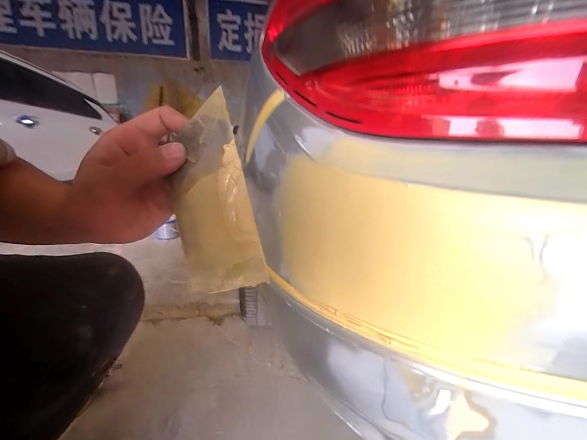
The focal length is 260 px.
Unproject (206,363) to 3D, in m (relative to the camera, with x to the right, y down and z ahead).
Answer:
(-0.280, 0.462, 0.836)

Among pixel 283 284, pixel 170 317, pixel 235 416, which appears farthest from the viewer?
pixel 170 317

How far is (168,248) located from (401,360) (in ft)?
7.113

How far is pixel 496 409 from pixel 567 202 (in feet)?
0.506

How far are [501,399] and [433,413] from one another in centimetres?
5.5

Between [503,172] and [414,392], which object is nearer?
[503,172]

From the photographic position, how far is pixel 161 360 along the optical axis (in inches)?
33.38

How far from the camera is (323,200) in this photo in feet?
0.923

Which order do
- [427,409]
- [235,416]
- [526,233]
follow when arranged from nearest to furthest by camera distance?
[526,233]
[427,409]
[235,416]

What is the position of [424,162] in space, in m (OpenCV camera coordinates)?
(0.107, -0.047, 0.212)

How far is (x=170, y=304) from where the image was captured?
1.196 metres

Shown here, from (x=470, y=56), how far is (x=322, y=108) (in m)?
0.133

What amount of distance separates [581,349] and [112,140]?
0.355 meters

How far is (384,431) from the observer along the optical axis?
0.268 m

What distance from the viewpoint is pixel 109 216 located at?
200mm

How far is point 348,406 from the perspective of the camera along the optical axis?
299mm

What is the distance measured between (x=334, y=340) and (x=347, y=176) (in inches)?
6.70

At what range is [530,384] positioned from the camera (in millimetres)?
178

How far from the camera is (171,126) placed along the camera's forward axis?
216 mm

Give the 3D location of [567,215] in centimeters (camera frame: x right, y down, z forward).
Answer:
(17.0, -0.3, 16.1)

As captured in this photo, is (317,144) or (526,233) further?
(317,144)

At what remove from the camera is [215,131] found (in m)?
0.195

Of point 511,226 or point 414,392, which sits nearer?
point 511,226
